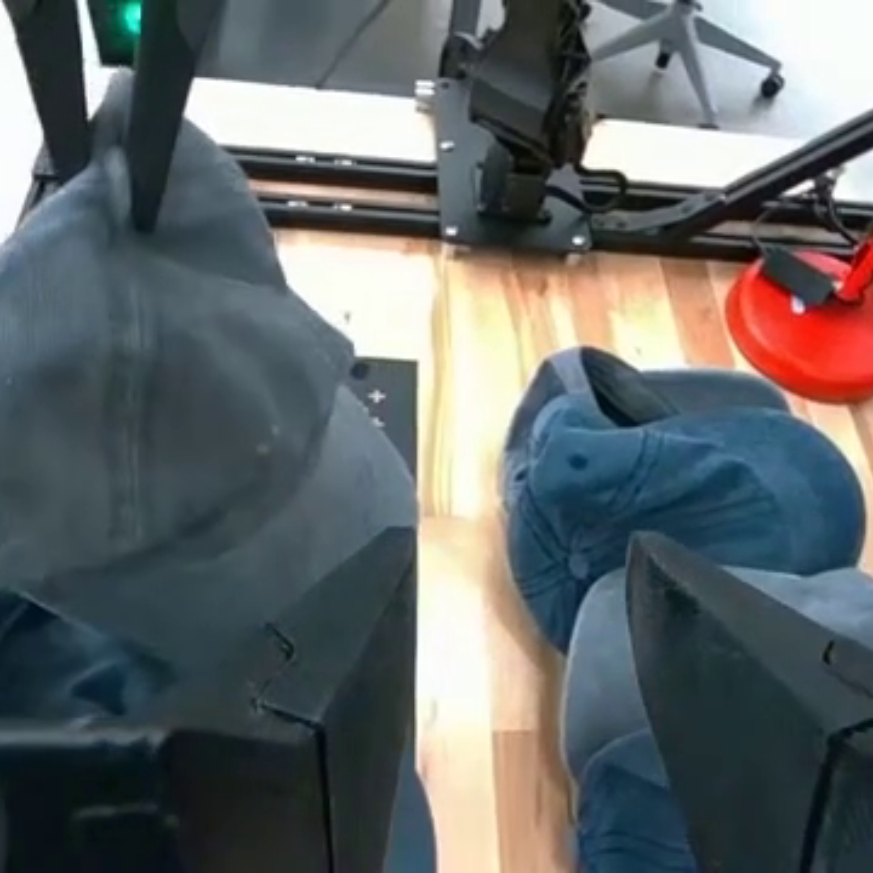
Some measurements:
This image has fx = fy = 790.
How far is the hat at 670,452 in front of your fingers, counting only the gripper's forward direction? Around 348 millimetres
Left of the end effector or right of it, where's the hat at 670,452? Right
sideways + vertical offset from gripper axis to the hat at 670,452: Right 118 millimetres and down 112 millimetres
